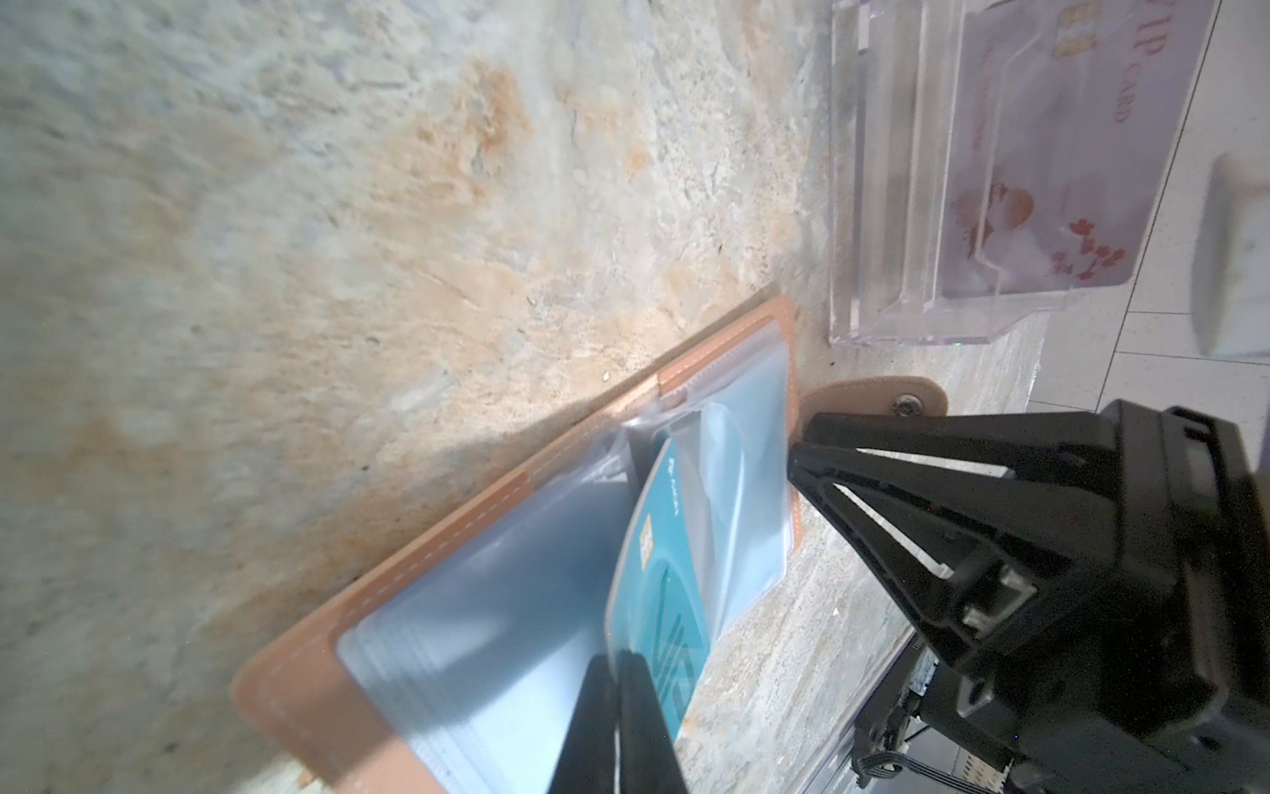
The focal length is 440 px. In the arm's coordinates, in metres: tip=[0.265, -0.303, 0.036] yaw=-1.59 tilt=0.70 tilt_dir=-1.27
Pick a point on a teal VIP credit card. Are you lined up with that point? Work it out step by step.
Teal VIP credit card: pixel (659, 571)
Going straight down, the gripper lands at: (562, 613)
Offset right in the picture ~ 0.021 m
Offset up in the picture ~ 0.009 m
Picture right, in the arm's axes = (cos(yaw), sin(yaw)) = (cos(-1.59), sin(-1.59)) = (-0.019, -1.000)
Picture up, in the arm's axes = (-sin(yaw), cos(yaw)) = (1.000, -0.019)
Move = offset right * picture right + offset up * picture up = 0.021 * (-0.019, -1.000) + 0.009 * (1.000, -0.019) = (0.009, -0.021) m
Goal = tip + move = (0.265, -0.303) + (0.009, -0.021) = (0.274, -0.324) m
Distance to move = sqrt(0.009**2 + (-0.021)**2) = 0.023 m
Lined up (within 0.02 m)? 0.023 >= 0.02, so no
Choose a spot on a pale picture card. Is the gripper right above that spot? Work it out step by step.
Pale picture card: pixel (1099, 171)
Going straight down, the gripper lands at: (562, 613)
Offset right in the picture ~ 0.172 m
Offset up in the picture ~ 0.108 m
Picture right, in the arm's axes = (cos(yaw), sin(yaw)) = (cos(-1.59), sin(-1.59)) = (-0.019, -1.000)
Picture up, in the arm's axes = (-sin(yaw), cos(yaw)) = (1.000, -0.019)
Move = offset right * picture right + offset up * picture up = 0.172 * (-0.019, -1.000) + 0.108 * (1.000, -0.019) = (0.105, -0.174) m
Goal = tip + move = (0.265, -0.303) + (0.105, -0.174) = (0.370, -0.477) m
Distance to move = sqrt(0.105**2 + (-0.174)**2) = 0.203 m
Lined up (within 0.02 m)? 0.203 >= 0.02, so no
